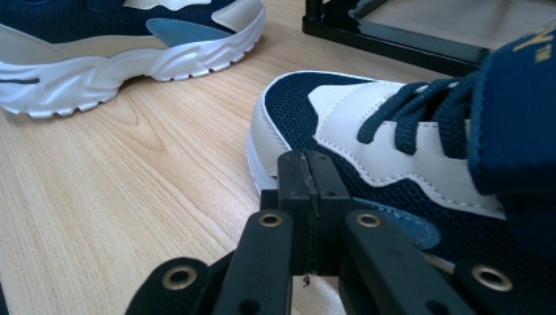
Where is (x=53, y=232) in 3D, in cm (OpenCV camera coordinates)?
(-12.1, 4.1, 15.2)

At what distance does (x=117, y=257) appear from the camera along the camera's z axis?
0.456ft

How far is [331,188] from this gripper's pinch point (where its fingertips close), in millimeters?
33

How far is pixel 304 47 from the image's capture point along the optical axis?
260mm

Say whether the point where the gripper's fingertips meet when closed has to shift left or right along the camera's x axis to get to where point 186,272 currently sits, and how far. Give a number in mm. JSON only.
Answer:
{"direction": "left", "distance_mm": 27}

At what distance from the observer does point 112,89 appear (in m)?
0.230

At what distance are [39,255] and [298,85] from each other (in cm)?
15.8

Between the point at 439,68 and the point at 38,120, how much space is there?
314 millimetres

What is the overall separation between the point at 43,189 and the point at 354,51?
24.9 cm

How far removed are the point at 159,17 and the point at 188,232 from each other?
0.529 ft

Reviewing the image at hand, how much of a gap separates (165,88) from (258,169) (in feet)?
0.461

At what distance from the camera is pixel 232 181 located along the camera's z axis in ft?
0.537

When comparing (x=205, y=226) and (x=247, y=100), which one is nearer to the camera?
(x=205, y=226)

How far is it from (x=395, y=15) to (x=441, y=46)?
0.297ft

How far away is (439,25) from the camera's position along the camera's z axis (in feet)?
0.863

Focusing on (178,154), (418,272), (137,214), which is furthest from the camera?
(178,154)

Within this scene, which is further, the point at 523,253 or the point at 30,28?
the point at 30,28

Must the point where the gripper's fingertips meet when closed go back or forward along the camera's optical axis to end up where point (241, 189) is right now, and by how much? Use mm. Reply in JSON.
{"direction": "forward", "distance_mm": 47}

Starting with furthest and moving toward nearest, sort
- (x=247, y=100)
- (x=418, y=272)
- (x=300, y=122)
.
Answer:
1. (x=247, y=100)
2. (x=300, y=122)
3. (x=418, y=272)

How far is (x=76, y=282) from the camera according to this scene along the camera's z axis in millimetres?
132

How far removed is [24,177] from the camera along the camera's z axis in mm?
182

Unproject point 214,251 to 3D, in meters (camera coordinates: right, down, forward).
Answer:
(-0.030, 0.045, 0.136)

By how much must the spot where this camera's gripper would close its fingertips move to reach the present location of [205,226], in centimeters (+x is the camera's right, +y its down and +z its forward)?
(-4.6, 2.9, 3.4)

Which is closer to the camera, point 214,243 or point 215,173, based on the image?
point 214,243

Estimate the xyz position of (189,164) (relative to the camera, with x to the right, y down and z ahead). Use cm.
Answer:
(-5.4, 0.5, 17.6)

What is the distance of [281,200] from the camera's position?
3.04 inches

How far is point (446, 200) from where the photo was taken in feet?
0.309
